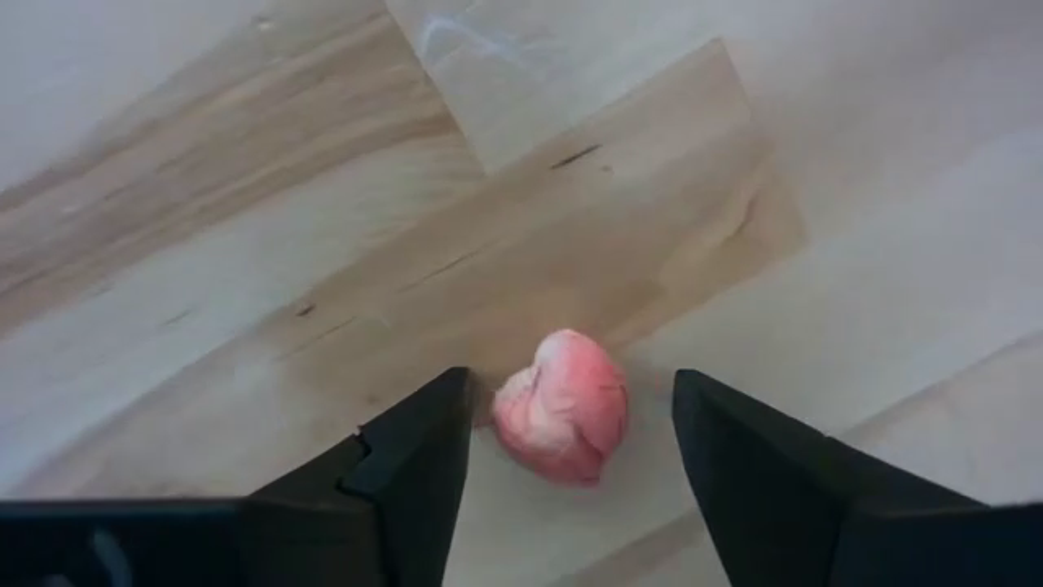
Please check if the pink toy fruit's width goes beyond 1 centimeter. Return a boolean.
True
